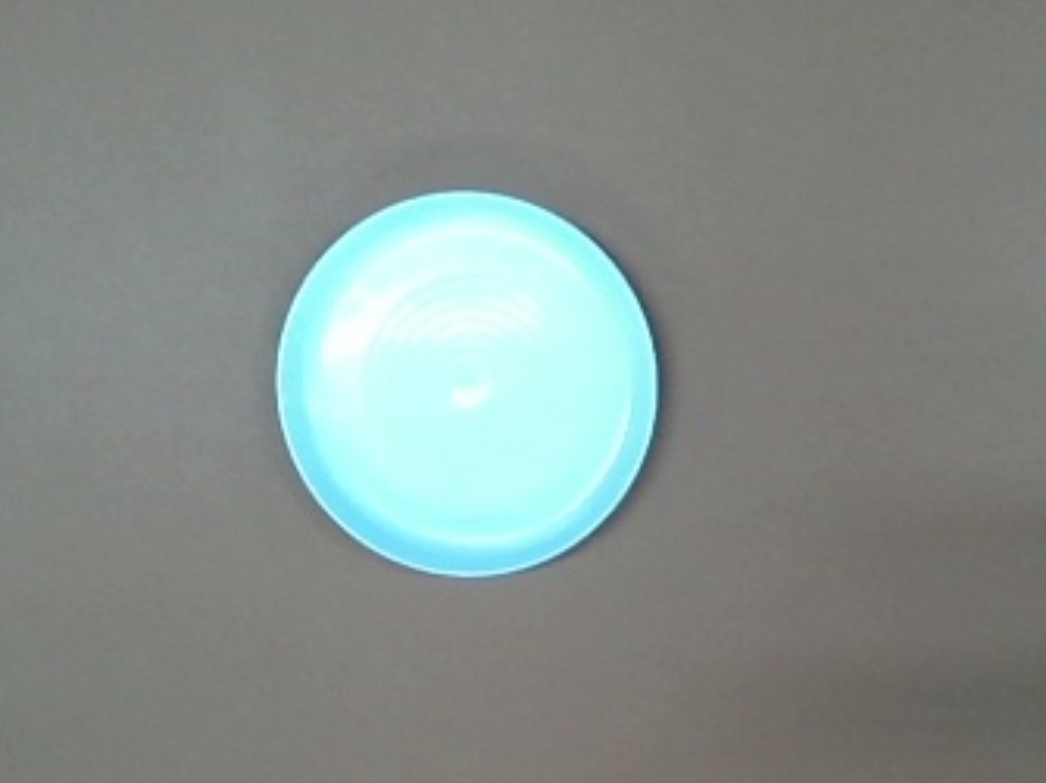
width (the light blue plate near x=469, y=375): 0.186m.
